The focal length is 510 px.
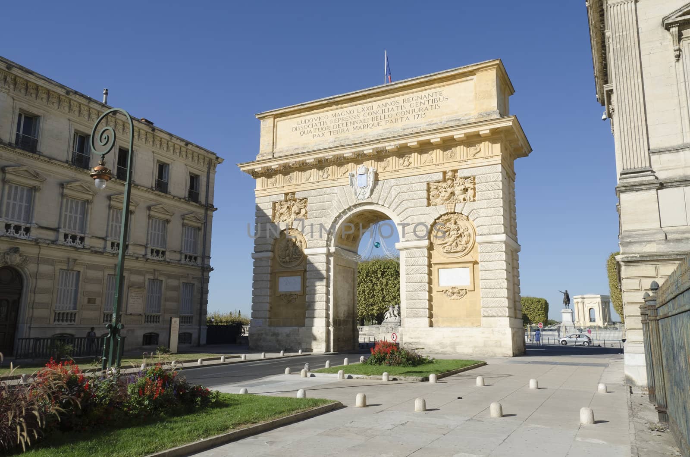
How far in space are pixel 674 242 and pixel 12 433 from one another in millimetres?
13735

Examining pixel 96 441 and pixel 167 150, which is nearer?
pixel 96 441

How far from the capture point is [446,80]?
2647 cm

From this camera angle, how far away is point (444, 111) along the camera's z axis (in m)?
26.4

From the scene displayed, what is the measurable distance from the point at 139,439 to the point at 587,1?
2064 cm

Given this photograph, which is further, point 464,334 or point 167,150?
point 167,150

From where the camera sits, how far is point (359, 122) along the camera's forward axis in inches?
1128

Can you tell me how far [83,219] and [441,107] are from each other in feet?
63.9

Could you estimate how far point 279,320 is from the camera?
2923 centimetres

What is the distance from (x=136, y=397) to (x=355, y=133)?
22164mm

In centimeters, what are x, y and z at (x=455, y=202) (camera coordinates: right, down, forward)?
(545, -126, 2525)

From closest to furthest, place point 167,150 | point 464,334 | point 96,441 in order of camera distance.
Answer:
point 96,441 < point 464,334 < point 167,150

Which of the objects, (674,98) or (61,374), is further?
(674,98)

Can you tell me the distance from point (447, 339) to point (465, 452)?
696 inches

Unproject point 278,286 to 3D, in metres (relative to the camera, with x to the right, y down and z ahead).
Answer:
(-3.82, 3.37, 29.58)

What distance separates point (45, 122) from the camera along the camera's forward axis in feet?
82.7

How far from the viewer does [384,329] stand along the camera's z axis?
4475 cm

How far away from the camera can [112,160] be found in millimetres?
28781

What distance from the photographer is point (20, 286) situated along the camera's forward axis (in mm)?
23609

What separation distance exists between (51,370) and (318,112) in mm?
24457

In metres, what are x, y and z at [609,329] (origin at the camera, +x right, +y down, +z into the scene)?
(37.85, 14.43, 73.50)

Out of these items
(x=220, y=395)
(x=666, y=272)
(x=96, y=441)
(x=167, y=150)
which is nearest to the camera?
(x=96, y=441)

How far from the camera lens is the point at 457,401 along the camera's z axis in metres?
10.9
